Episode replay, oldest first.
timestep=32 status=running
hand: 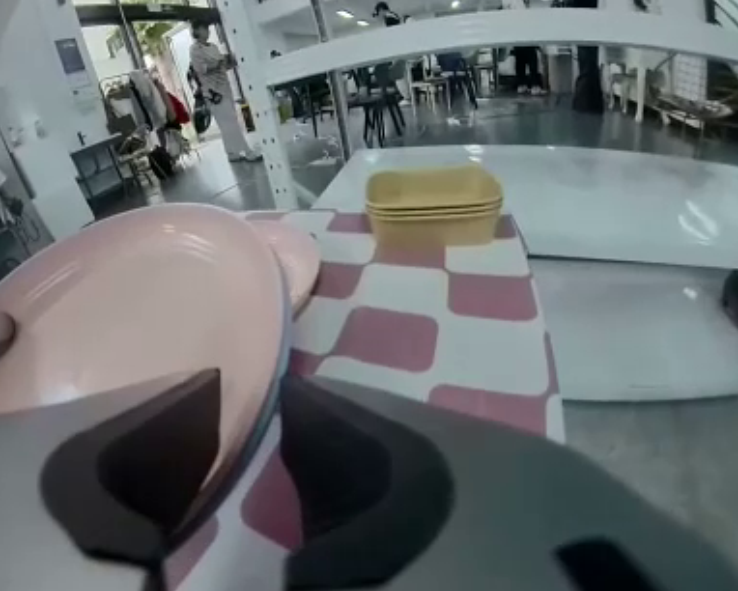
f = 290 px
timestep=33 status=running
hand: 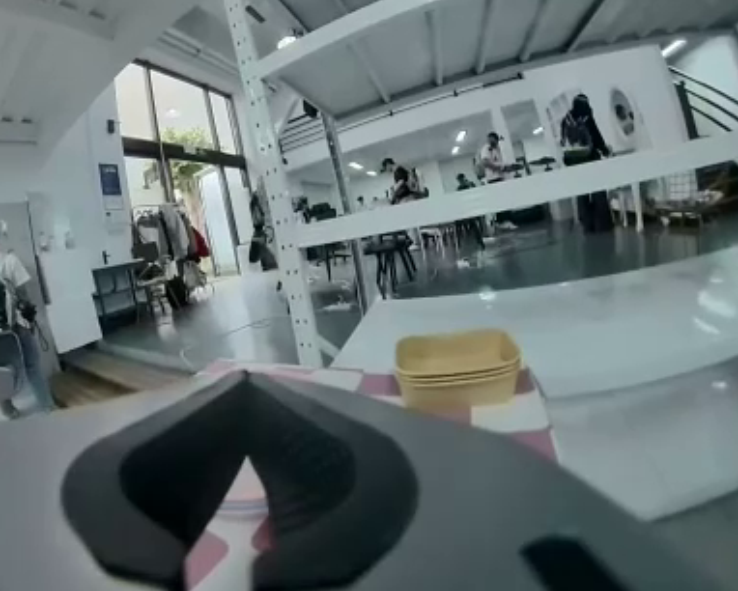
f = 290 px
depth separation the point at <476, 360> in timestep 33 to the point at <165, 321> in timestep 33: 223.7 cm
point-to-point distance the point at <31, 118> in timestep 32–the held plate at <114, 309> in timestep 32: 334.4 cm
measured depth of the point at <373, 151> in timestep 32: 104.9 cm
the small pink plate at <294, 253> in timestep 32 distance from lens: 33.6 cm
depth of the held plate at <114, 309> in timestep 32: 13.9 cm
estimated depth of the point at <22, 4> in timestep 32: 52.9 cm
